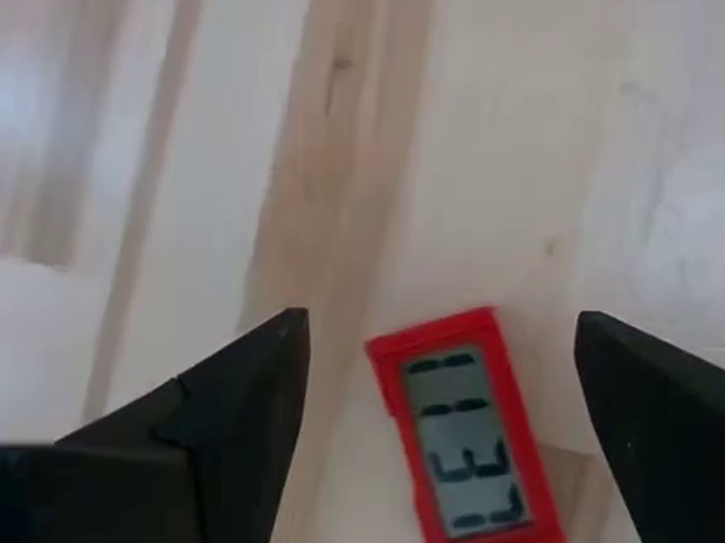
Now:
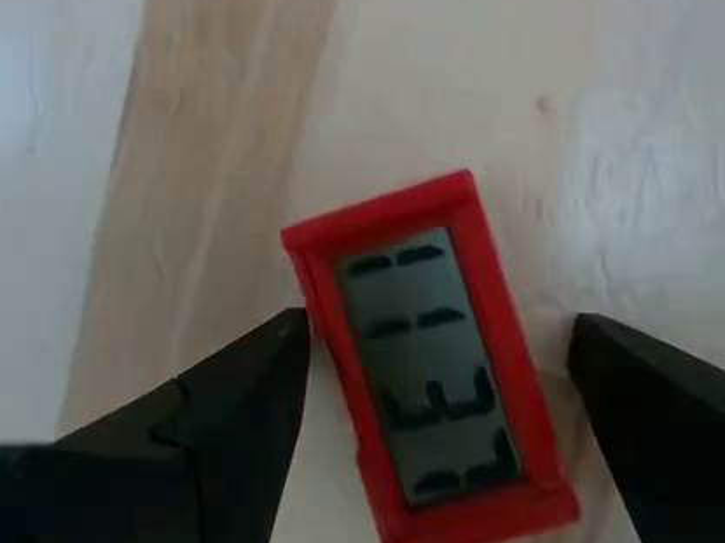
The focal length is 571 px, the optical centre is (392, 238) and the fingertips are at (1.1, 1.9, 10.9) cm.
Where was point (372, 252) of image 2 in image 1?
[425, 359]
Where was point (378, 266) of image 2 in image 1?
[428, 367]
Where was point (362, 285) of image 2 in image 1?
[417, 380]
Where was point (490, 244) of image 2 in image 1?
[505, 356]
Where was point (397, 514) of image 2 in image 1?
out of view
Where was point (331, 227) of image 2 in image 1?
[397, 341]
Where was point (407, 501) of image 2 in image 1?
[448, 535]
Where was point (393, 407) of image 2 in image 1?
[439, 466]
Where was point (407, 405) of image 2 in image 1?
[449, 465]
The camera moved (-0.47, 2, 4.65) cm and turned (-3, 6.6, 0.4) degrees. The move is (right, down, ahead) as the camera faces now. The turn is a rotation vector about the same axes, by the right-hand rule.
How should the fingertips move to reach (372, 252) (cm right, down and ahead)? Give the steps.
Same point in image 1: (425, 359)
Lens distortion: small
With the camera's turn undone = (425, 359) rotated by (3, -6.6, -0.4) degrees = (360, 328)
Disparity in y = 328 - 252 = 76 px
Pixels from centre = 328 - 238 = 90 px
Depth = (focal length · move down - pixels from centre · move ahead) / disparity = (571 · 2 - 90 · 4.65) / 76 = (1142 - 418.5) / 76 = 723.5 / 76 = 9.5 cm
Right of the camera = (x - centre x) · depth / focal length = (372 - 392) · 9.5 / 571 = -0.3 cm
Down from the camera = (y - centre y) · depth / focal length = (252 - 238) · 9.5 / 571 = 0.2 cm
Offset = (right, down, depth) - fingertips = (-0.3, 0.2, 9.5) - (1.1, 1.9, 10.9) = (-1.4, -1.7, -1.4) cm
Is that point where the fingertips would close? no
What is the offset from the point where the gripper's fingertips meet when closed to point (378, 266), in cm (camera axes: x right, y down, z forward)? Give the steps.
Same point in image 1: (428, 367)
Lens distortion: small
With the camera's turn undone = (428, 367) rotated by (3, -6.6, -0.4) degrees = (363, 336)
Disparity in y = 336 - 266 = 70 px
Pixels from centre = 336 - 238 = 98 px
Depth = (focal length · move down - pixels from centre · move ahead) / disparity = (571 · 2 - 98 · 4.65) / 70 = (1142 - 455.7) / 70 = 686.3 / 70 = 9.8 cm
Right of the camera = (x - centre x) · depth / focal length = (378 - 392) · 9.8 / 571 = -0.2 cm
Down from the camera = (y - centre y) · depth / focal length = (266 - 238) · 9.8 / 571 = 0.5 cm
Offset = (right, down, depth) - fingertips = (-0.2, 0.5, 9.8) - (1.1, 1.9, 10.9) = (-1.3, -1.4, -1.1) cm
Is that point where the fingertips would close? maybe
